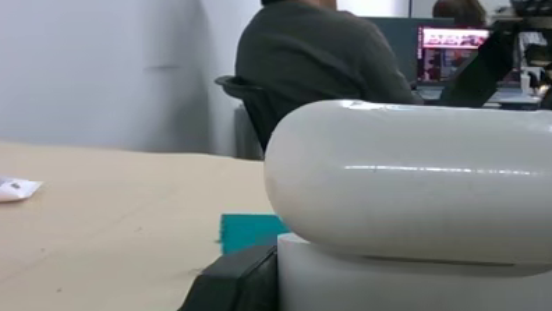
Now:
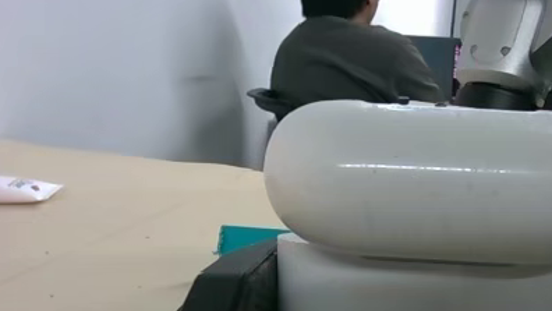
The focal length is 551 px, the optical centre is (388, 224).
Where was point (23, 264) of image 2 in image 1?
[20, 261]
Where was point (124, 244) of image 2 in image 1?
[118, 237]
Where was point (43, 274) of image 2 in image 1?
[44, 269]
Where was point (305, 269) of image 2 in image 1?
moved
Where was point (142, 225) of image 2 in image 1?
[132, 217]
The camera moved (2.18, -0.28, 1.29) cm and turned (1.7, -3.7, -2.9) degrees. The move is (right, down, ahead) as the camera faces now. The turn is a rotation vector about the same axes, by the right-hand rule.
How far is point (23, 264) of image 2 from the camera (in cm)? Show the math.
In image 1: (20, 261)
Lens distortion: too large to triangulate
Depth by eye: about 36.2 cm
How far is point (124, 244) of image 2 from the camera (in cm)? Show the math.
In image 1: (118, 237)
Lens distortion: small
Without the rotation = (118, 237) rotated by (-1.7, 3.7, 2.9) degrees = (160, 240)
Parallax in x = 160 - 124 = 36 px
Pixels from centre = 160 - 388 = -228 px
Depth = (focal length * move right - pixels from centre * move ahead) / parallax = (551 * 2.18 - (-228) * 1.29) / 36 = (1201.18 - (-294.12)) / 36 = 1495.3 / 36 = 41.5 cm
